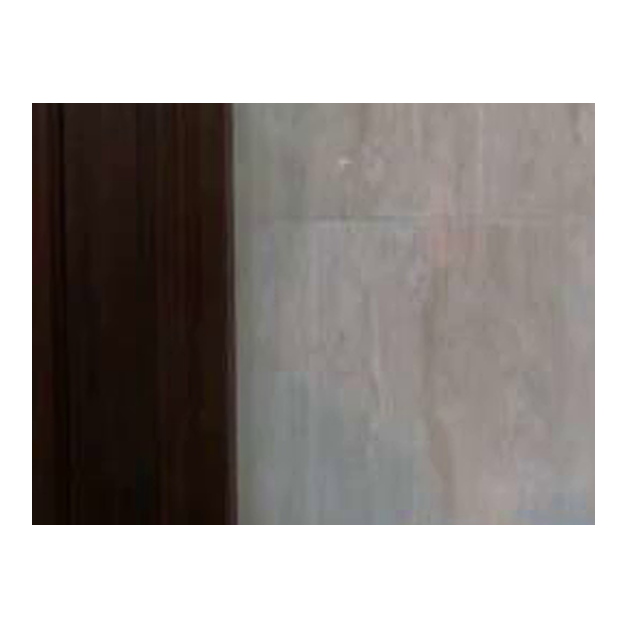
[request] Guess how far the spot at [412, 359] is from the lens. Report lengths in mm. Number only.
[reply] 517
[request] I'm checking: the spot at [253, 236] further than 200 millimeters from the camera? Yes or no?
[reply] yes
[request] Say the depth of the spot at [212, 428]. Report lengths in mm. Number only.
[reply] 526
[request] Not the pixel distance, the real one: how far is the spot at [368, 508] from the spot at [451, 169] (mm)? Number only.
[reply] 200
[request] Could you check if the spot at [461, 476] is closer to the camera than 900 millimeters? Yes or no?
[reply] yes
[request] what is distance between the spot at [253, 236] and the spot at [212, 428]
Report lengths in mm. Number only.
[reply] 111
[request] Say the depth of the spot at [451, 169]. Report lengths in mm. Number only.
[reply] 512
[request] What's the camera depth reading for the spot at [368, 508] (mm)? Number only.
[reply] 523
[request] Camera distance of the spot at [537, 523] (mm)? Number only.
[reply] 496
